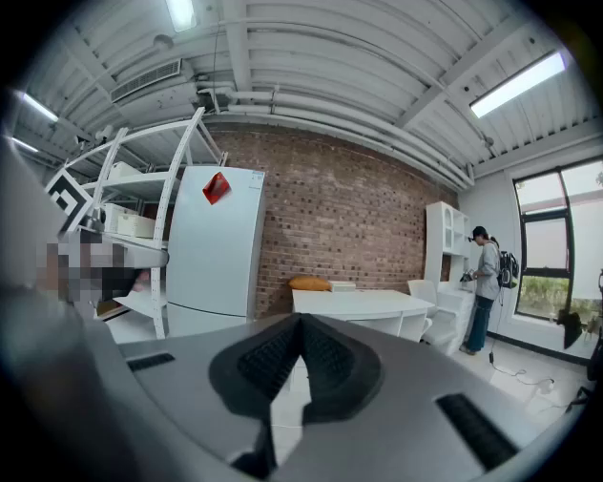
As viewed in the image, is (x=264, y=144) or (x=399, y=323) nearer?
(x=399, y=323)

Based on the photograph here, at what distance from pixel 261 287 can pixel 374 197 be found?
1608 millimetres

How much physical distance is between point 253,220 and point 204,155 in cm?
99.6

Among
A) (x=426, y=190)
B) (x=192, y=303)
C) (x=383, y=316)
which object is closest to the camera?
(x=192, y=303)

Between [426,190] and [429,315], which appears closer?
[429,315]

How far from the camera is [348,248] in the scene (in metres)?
1.49

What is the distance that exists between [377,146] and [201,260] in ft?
7.43

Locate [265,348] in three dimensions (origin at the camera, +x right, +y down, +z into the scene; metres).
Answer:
(-0.020, 0.058, 0.066)

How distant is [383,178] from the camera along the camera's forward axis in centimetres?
162.4

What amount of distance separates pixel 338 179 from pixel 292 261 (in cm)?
102.5

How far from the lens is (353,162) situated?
5.145 ft

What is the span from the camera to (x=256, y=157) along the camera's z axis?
4.591ft

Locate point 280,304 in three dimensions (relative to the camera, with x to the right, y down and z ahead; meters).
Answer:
(-0.204, 0.632, 1.348)

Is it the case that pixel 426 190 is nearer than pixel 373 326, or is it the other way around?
pixel 373 326

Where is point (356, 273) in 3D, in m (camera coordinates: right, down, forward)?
(0.594, 0.351, 1.484)

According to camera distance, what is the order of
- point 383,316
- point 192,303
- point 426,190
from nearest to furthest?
point 192,303, point 383,316, point 426,190

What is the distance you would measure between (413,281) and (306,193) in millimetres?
1540

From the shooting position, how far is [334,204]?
149.0 centimetres

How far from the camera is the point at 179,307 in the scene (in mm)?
651

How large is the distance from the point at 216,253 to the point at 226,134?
60.62 inches

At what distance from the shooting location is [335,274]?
1446mm

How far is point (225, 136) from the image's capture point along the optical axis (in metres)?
1.37

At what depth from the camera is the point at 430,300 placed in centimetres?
125.1
